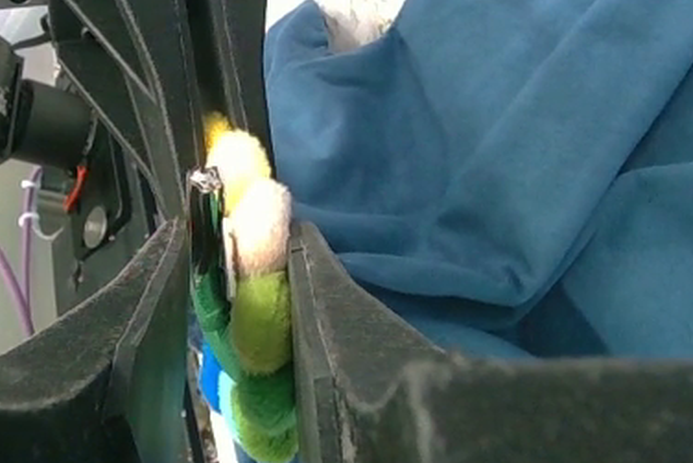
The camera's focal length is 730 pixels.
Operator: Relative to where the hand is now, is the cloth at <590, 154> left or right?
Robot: right
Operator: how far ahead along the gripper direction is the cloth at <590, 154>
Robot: 6.9 cm
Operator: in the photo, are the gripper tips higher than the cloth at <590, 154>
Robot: no
